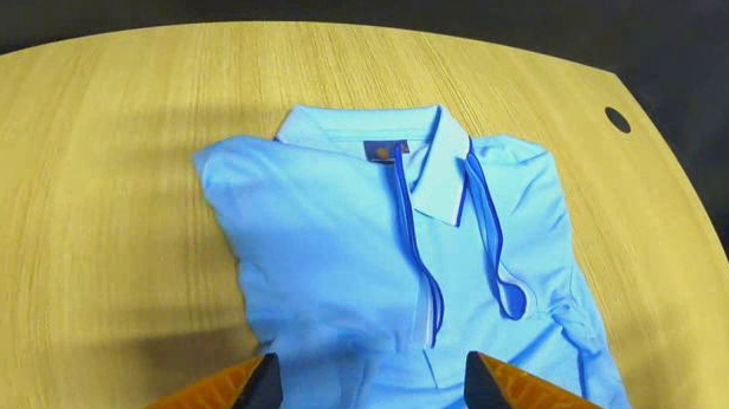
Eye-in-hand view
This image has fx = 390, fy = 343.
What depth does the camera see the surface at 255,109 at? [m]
0.320 m.

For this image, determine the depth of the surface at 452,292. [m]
0.266 m.

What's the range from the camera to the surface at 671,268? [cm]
34.8 cm.

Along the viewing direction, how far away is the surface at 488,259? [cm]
28.8 cm.

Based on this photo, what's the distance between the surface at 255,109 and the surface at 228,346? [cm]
22.6 cm.

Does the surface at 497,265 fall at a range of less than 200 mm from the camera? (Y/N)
N.

